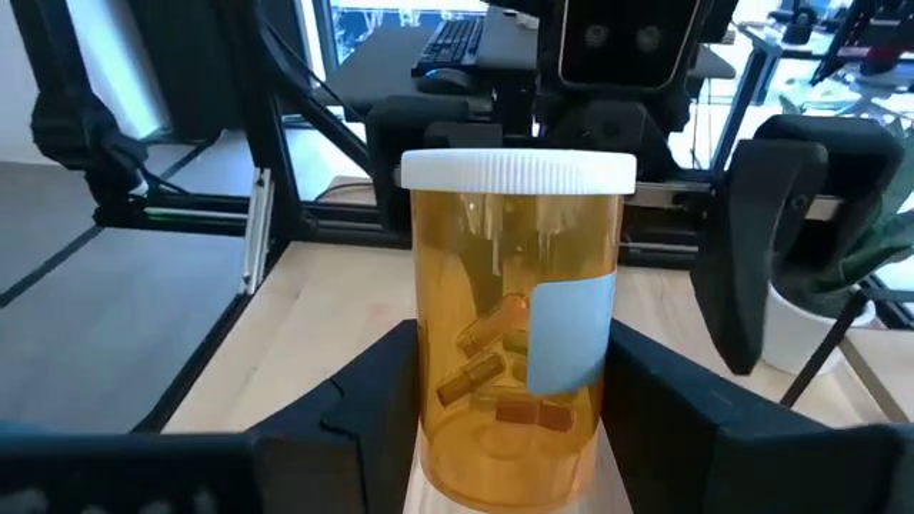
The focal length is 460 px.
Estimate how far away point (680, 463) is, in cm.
6.7
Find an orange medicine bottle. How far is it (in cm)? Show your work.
Position in the image: (517, 321)
Endpoints: (419, 331), (609, 331)
Span in pixels = 609 - 419 = 190 px
Actual span ≈ 3.6 cm
Distance = focal length × actual span / span in pixels = 460 × 3.6 / 190 = 8.7 cm
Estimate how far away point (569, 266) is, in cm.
8.1
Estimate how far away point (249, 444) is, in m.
0.035
